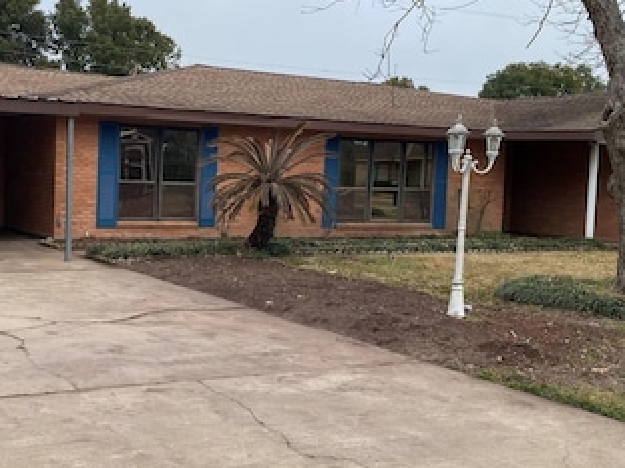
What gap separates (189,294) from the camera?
36.5ft

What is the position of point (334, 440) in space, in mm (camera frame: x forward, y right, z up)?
(5327, 125, -1239)

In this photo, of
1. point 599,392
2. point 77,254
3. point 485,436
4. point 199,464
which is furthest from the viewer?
point 77,254

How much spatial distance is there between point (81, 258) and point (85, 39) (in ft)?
101

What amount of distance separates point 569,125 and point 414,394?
47.6 feet

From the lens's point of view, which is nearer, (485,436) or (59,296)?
(485,436)

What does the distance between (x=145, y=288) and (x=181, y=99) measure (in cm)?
655

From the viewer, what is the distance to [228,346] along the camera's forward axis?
7.98 metres

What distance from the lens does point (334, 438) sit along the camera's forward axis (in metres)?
5.37

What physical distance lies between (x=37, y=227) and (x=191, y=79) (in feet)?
15.6

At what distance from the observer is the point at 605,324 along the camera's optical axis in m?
9.86

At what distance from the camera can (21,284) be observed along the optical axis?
11.3m

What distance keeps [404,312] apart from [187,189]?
27.6ft

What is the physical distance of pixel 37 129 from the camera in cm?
1699

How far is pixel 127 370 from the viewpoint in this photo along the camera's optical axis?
6.79 meters

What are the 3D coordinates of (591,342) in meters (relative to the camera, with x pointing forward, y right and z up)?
(8.72, 2.63, -1.03)

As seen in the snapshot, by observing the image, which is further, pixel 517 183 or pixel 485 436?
pixel 517 183

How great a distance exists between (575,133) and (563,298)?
9.22 metres

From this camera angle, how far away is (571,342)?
28.3ft

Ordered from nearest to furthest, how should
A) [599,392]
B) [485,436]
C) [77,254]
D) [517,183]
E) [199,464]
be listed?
[199,464] < [485,436] < [599,392] < [77,254] < [517,183]

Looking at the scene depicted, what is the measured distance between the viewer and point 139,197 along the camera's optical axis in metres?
16.7

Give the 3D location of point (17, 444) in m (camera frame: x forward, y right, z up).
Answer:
(4.84, -1.67, -1.19)

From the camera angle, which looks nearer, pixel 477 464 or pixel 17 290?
pixel 477 464
